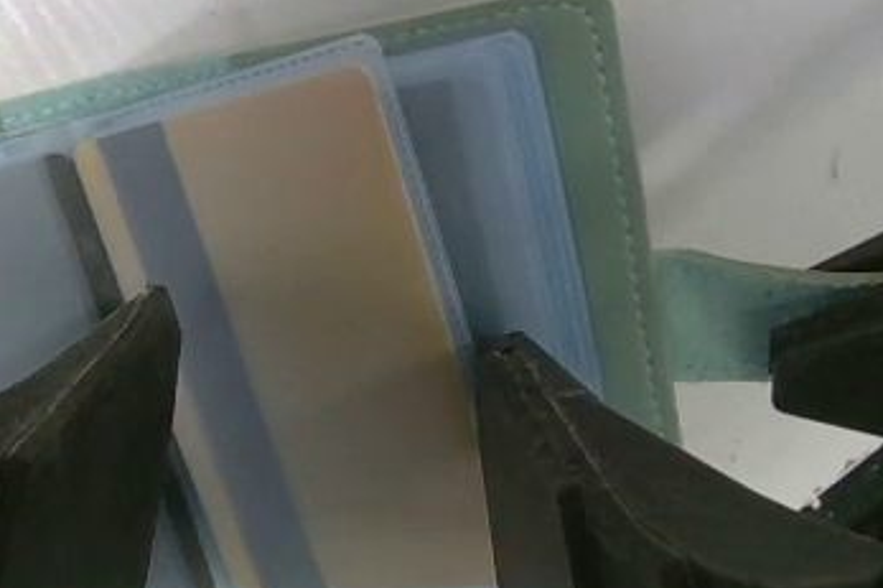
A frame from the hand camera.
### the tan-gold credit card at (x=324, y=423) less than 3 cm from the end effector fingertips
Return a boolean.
true

